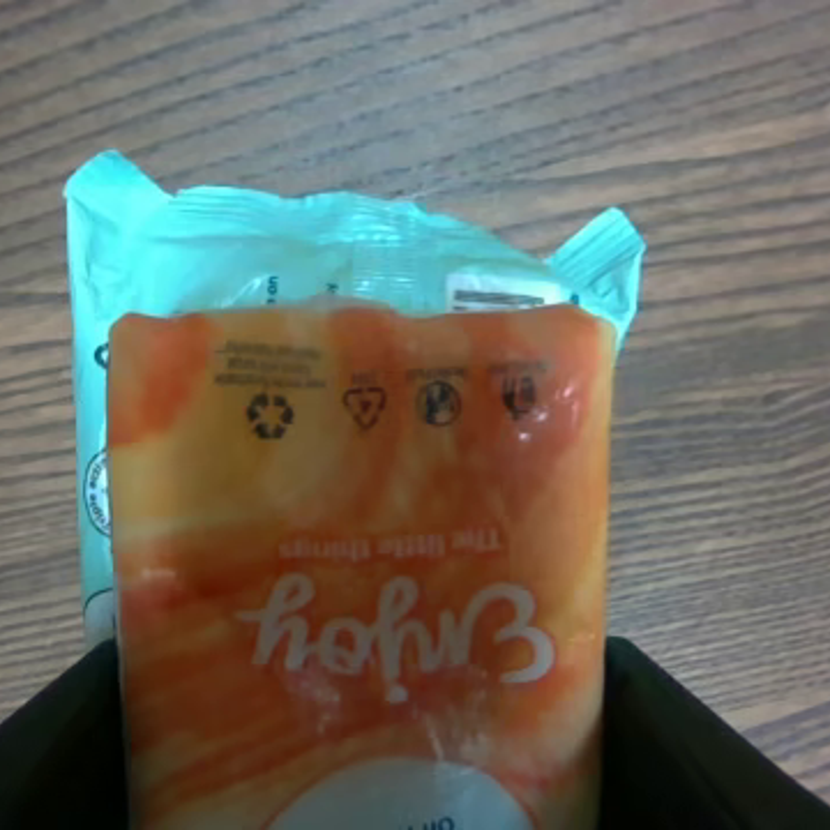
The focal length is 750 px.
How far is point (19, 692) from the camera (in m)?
0.21
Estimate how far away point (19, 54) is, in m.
0.19
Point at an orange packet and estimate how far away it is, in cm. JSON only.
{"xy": [360, 448], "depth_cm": 7.5}
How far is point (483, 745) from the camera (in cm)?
7.6
